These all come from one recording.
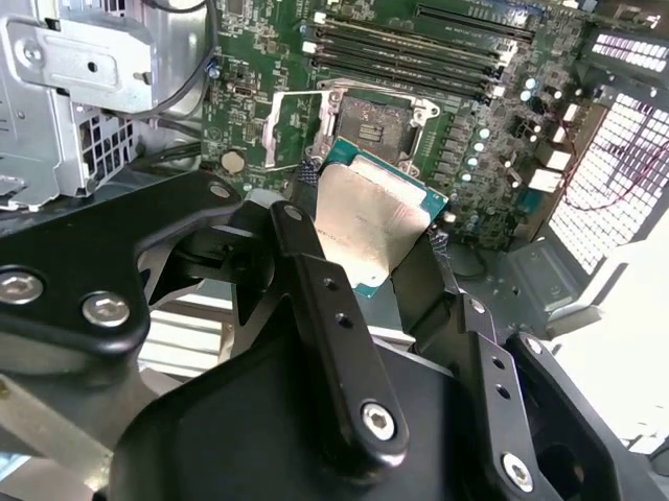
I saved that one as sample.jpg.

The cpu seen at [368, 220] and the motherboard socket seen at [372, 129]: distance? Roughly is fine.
226 millimeters.

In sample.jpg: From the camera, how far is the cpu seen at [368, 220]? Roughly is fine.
145 millimeters.

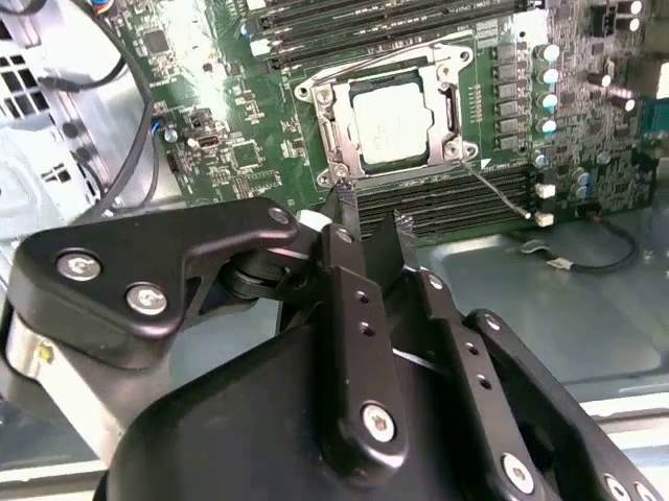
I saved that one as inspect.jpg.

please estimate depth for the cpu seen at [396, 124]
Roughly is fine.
244 millimeters.

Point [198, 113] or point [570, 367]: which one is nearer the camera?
Point [570, 367].

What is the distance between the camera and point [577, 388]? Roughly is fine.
170 millimeters.

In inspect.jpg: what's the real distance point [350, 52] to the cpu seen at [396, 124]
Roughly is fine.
48 millimeters.

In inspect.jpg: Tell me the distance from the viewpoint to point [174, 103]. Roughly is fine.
249 millimeters.

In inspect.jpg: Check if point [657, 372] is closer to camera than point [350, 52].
Yes.

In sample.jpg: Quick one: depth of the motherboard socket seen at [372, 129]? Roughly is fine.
351 millimeters.

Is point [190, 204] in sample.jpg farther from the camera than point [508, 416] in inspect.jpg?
Yes.

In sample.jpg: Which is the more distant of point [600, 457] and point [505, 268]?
Point [505, 268].

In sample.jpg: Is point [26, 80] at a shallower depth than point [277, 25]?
Yes.

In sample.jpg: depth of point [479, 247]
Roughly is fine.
408 millimeters.

